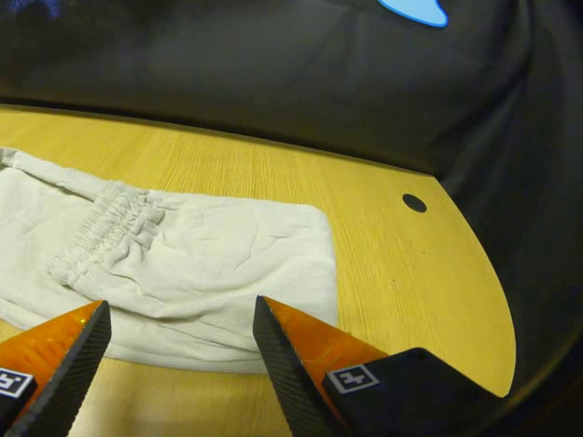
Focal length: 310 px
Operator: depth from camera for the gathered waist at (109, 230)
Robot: The depth is 238 mm.
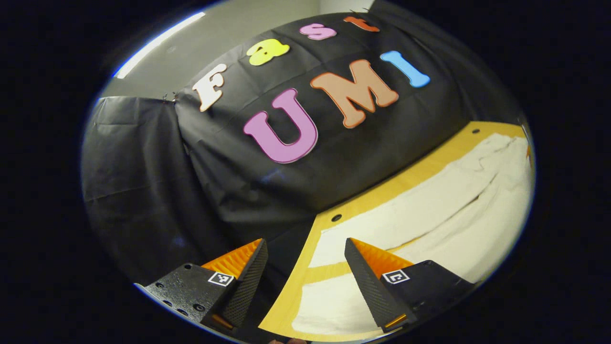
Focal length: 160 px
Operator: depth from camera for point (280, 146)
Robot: The depth is 631 mm.
